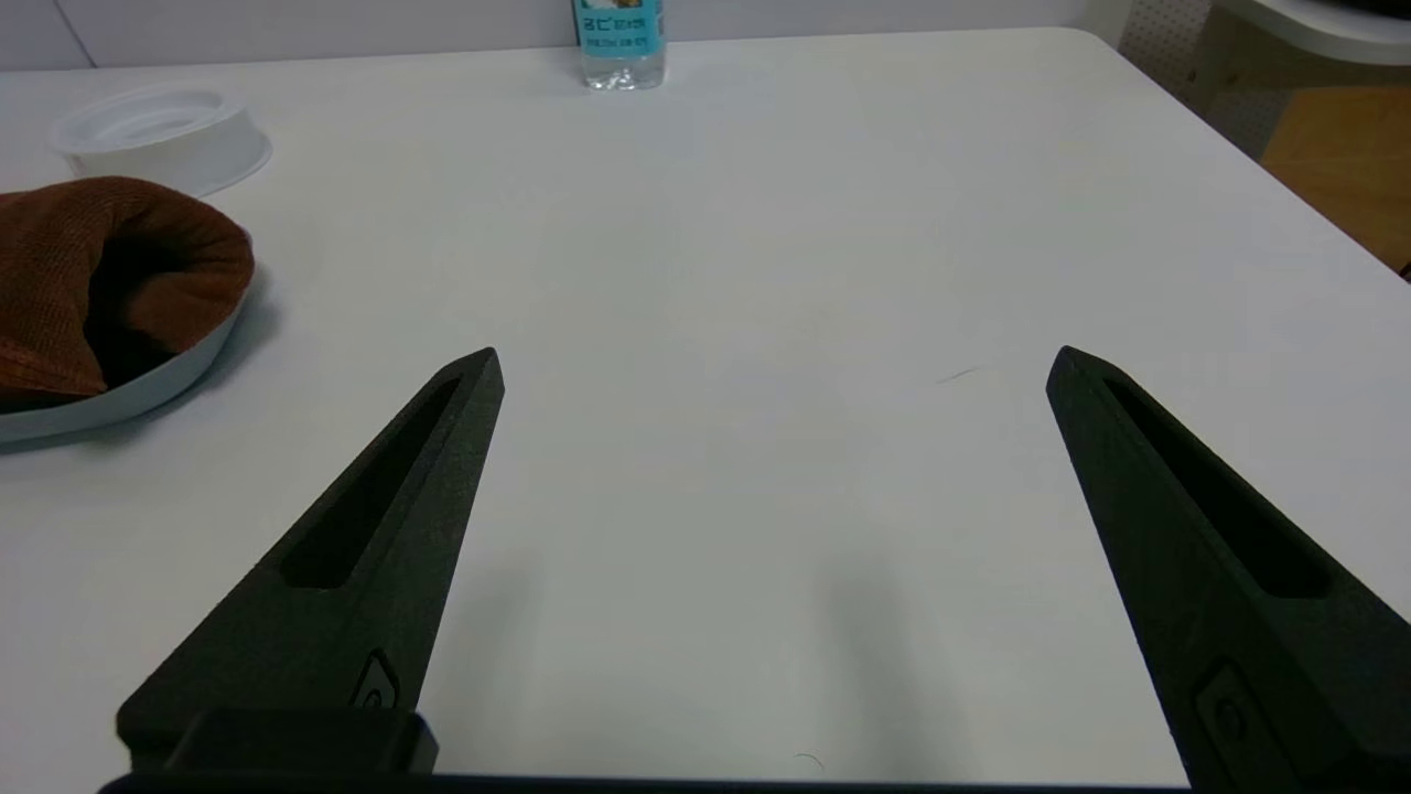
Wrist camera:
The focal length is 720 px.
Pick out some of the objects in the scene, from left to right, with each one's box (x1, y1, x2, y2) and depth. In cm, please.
- brown towel: [0, 178, 254, 410], 25.6 cm
- light blue plate: [0, 289, 249, 444], 25.8 cm
- white plastic bowl: [50, 86, 272, 197], 39.6 cm
- clear plastic bottle: [574, 0, 666, 90], 47.7 cm

